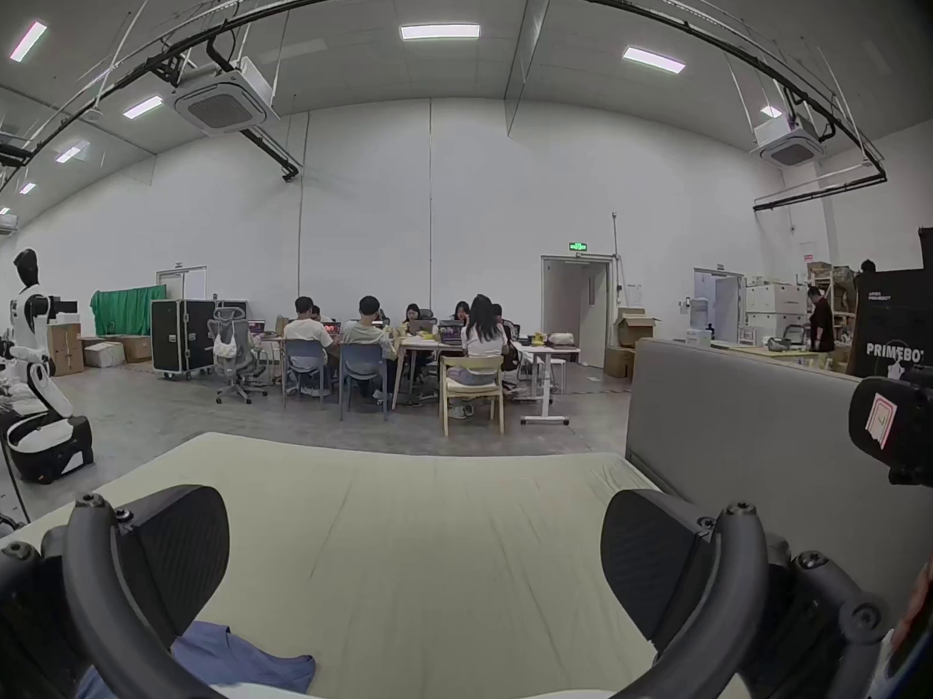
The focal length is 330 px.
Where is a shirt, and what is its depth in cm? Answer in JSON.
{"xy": [354, 333], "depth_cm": 317.9}
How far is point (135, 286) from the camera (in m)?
6.673
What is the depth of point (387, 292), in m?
6.123
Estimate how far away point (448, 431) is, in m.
3.031
